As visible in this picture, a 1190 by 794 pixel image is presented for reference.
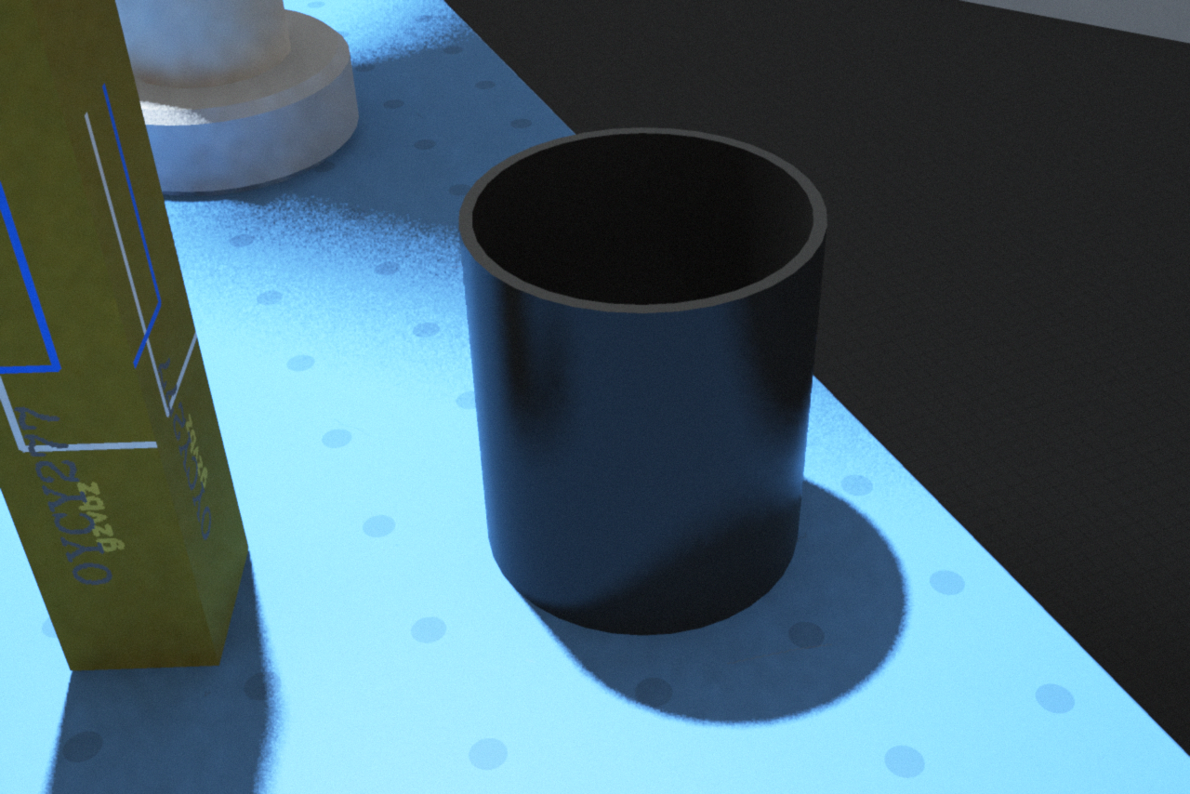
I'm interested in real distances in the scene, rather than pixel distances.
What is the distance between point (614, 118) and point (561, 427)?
2114 mm

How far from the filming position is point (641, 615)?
32.5 cm

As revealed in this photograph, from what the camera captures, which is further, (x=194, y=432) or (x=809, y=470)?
(x=809, y=470)

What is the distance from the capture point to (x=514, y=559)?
0.34 m

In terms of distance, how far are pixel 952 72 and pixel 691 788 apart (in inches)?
93.19

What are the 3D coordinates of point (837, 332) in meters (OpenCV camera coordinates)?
(0.326, -0.087, 1.826)

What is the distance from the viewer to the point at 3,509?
0.37 m

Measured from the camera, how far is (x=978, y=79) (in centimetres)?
244.5

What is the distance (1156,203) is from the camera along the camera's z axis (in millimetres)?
2081

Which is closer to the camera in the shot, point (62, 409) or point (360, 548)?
point (62, 409)

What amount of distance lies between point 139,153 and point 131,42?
25.0cm

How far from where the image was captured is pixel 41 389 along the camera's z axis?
0.895ft

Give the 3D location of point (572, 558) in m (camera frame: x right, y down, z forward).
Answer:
(-0.005, 0.038, 0.320)

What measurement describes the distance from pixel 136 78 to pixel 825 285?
1493mm

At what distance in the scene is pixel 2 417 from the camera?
10.91 inches

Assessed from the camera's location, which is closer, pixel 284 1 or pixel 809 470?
pixel 809 470

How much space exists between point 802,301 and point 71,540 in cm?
16.8

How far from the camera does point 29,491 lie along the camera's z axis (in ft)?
0.95

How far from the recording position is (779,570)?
13.44 inches

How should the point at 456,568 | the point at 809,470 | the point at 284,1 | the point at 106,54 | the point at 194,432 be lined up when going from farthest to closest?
the point at 284,1
the point at 809,470
the point at 456,568
the point at 194,432
the point at 106,54

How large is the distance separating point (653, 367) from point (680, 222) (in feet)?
0.26

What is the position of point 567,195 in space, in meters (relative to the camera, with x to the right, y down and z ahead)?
(-0.007, -0.051, 0.341)

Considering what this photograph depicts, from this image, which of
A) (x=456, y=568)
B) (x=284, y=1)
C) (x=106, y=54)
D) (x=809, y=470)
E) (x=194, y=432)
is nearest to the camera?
(x=106, y=54)
